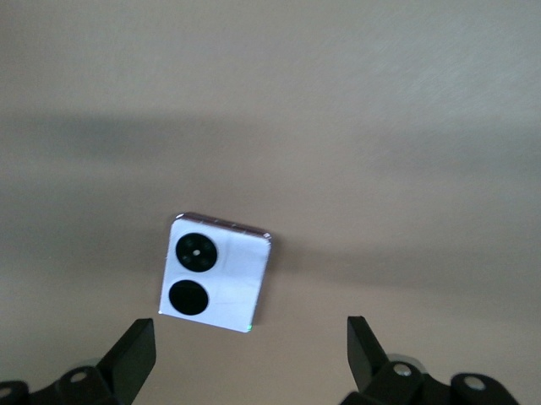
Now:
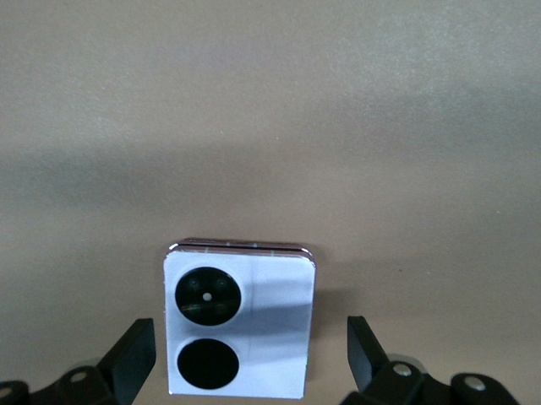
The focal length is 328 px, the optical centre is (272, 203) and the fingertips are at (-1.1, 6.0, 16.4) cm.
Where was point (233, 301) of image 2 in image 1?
[212, 259]
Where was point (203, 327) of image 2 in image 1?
[190, 272]
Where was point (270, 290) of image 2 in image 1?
[238, 256]
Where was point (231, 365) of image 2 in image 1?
[203, 301]
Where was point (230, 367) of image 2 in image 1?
[203, 302]
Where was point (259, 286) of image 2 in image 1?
[230, 252]
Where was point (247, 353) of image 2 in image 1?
[215, 295]
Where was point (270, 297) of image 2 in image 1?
[237, 260]
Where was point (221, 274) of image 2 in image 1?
[208, 240]
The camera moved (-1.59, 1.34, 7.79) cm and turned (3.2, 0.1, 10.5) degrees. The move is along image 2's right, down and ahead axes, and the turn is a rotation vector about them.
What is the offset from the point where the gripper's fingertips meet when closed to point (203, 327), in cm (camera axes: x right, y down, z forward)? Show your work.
Same point in image 1: (190, 272)
Lens distortion: small
With the camera's turn undone = (190, 272) rotated by (-3.2, -0.1, -10.5) degrees = (204, 305)
Parallax in y = 305 - 327 = -22 px
Pixels from centre = 305 - 203 = 102 px
Depth = (focal length * move down - pixels from centre * move ahead) / parallax = (328 * 1.34 - 102 * 7.79) / (-22) = (439.52 - 794.58) / (-22) = -355.06 / (-22) = 16.1 cm
Right of the camera = (x - centre x) * depth / focal length = (203 - 272) * 16.1 / 328 = -3.4 cm
Down from the camera = (y - centre y) * depth / focal length = (327 - 203) * 16.1 / 328 = 6.1 cm
Offset = (right, down, depth) - fingertips = (-3.4, 6.1, 16.1) - (-1.1, 6.0, 16.4) = (-2.3, 0.1, -0.3) cm
Would closing now pinch that exact spot? maybe
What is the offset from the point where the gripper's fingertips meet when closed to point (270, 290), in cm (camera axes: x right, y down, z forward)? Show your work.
Same point in image 1: (238, 256)
Lens distortion: small
With the camera's turn undone = (238, 256) rotated by (-3.2, -0.1, -10.5) degrees = (249, 280)
Parallax in x = 249 - 270 = -21 px
Pixels from centre = 249 - 272 = -23 px
Depth = (focal length * move right - pixels from centre * move ahead) / parallax = (328 * (-1.59) - (-23) * 7.79) / (-21) = (-521.52 - (-179.17)) / (-21) = -342.35 / (-21) = 16.3 cm
Right of the camera = (x - centre x) * depth / focal length = (270 - 272) * 16.3 / 328 = -0.1 cm
Down from the camera = (y - centre y) * depth / focal length = (290 - 203) * 16.3 / 328 = 4.3 cm
Offset = (right, down, depth) - fingertips = (-0.1, 4.3, 16.3) - (-1.1, 6.0, 16.4) = (1.0, -1.7, -0.1) cm
Would closing now pinch that exact spot? maybe
